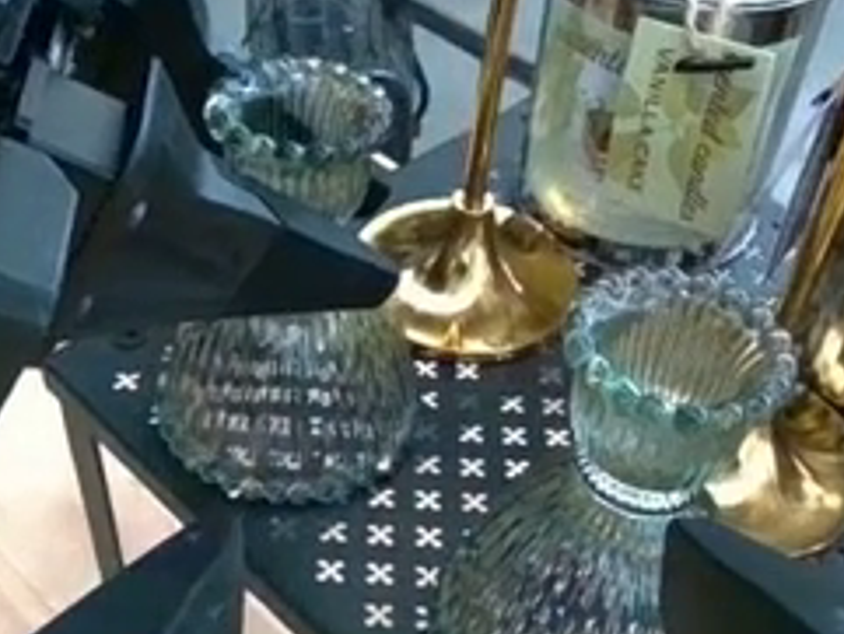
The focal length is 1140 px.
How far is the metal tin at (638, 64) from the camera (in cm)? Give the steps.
Real span ≈ 6.6 cm
Opposite edges: (543, 49), (796, 90)
Span in the image = √((796 - 543)² + (90 - 49)²) = 256 px
Depth = focal length · real span / span in the image = 1140 · 6.6 / 256 = 29.4 cm
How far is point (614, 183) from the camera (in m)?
0.304
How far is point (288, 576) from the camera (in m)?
0.261
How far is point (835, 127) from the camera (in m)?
0.258
